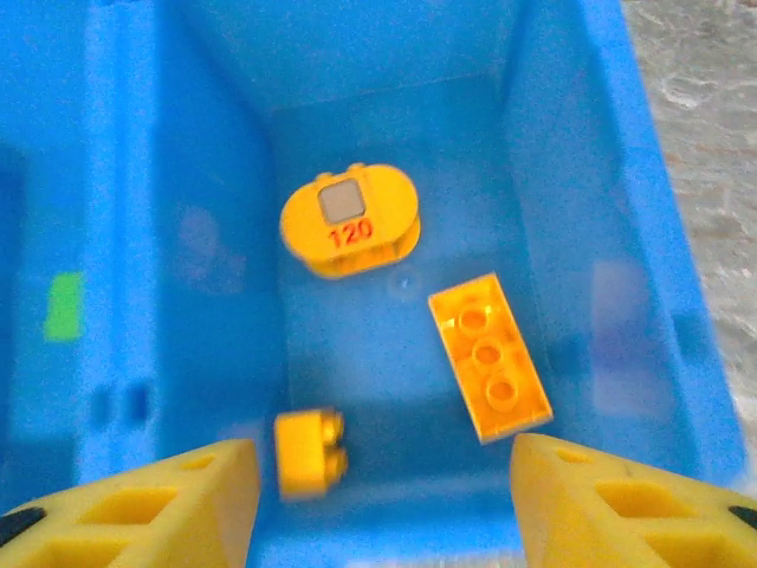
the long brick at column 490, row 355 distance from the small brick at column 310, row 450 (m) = 0.09
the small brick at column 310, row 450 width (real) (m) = 0.03
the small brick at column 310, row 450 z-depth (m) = 0.19
